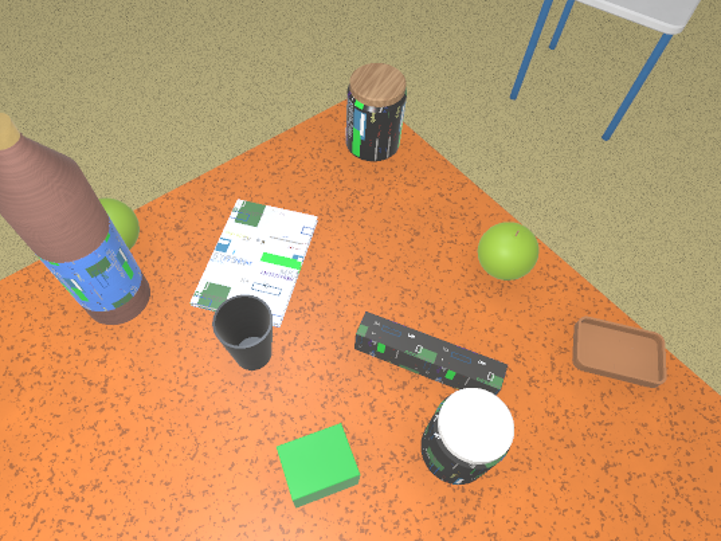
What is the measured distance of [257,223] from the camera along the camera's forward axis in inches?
30.73

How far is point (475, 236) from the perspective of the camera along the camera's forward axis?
0.798 meters

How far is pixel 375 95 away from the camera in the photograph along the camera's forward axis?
0.765 m

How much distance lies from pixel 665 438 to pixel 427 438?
1.006 ft

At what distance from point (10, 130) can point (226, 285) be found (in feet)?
1.074

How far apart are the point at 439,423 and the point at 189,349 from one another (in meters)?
0.343

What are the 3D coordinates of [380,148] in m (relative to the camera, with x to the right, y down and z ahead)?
(0.031, -0.192, 0.838)

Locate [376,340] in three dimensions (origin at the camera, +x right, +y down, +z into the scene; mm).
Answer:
(20, 86, 647)

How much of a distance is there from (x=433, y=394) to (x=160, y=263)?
0.423 metres

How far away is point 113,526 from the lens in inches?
22.26

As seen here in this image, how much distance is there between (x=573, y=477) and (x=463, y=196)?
1.407 feet

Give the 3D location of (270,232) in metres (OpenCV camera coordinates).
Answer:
(-0.133, -0.055, 0.773)

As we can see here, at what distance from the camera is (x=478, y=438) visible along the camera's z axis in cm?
52.2

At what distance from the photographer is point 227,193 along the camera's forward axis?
821mm

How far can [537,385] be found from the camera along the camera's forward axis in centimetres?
67.8

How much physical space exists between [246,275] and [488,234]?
0.339 metres

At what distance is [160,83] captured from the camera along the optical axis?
208.7cm

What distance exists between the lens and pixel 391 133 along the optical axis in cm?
82.0
